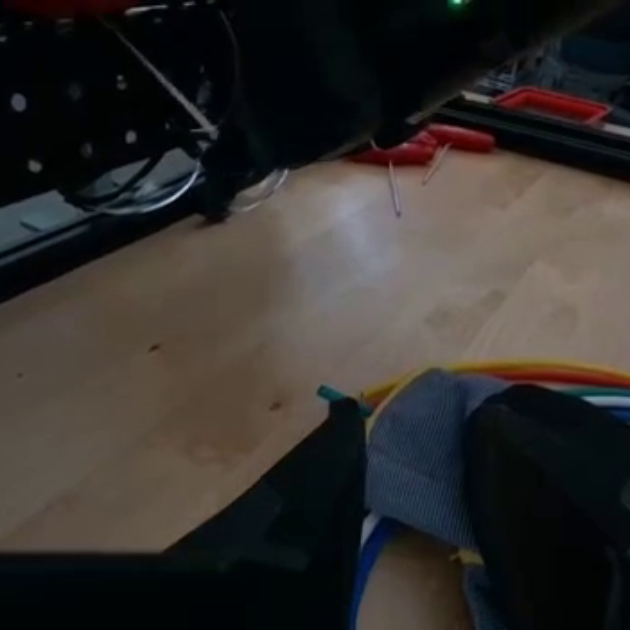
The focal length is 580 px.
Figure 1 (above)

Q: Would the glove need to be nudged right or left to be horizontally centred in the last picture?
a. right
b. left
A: b
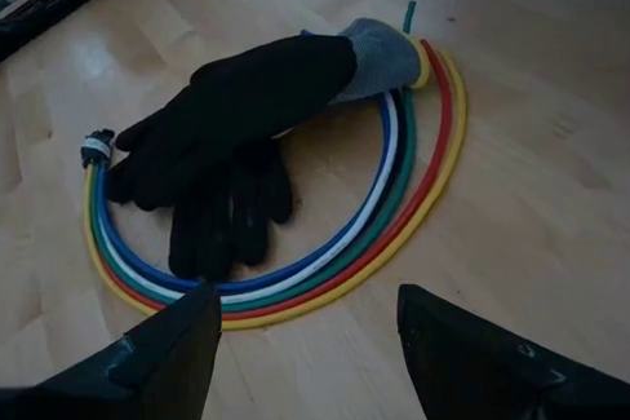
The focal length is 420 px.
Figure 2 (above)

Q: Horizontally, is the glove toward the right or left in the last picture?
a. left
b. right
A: a
